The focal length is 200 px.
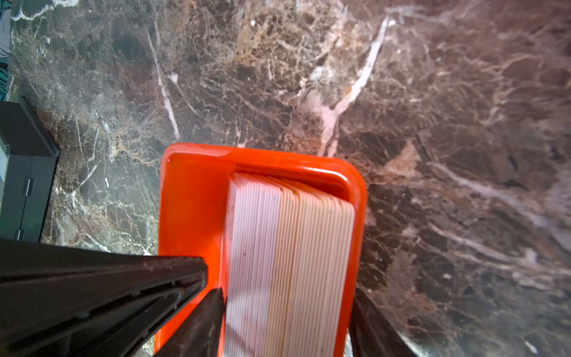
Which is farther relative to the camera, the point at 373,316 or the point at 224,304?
the point at 224,304

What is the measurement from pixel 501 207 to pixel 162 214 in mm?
150

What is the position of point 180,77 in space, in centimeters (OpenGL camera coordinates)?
(-7.6, 7.5, -14.8)

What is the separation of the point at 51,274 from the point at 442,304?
0.496ft

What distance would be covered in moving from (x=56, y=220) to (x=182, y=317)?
0.870 feet

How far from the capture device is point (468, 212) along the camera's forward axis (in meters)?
0.083

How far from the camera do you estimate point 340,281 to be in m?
0.065

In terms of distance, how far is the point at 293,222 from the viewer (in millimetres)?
72

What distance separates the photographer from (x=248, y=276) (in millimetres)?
81

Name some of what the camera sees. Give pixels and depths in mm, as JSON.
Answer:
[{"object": "credit cards", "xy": [287, 247], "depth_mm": 73}]

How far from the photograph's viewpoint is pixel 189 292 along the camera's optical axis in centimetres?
10.1

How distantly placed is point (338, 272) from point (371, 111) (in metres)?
0.072

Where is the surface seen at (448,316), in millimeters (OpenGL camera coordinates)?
(73, -54, -88)

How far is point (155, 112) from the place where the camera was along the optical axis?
0.529 feet

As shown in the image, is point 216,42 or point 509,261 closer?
point 509,261

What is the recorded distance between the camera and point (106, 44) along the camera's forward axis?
0.604 ft

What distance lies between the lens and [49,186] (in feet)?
0.809

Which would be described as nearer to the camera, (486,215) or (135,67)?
(486,215)
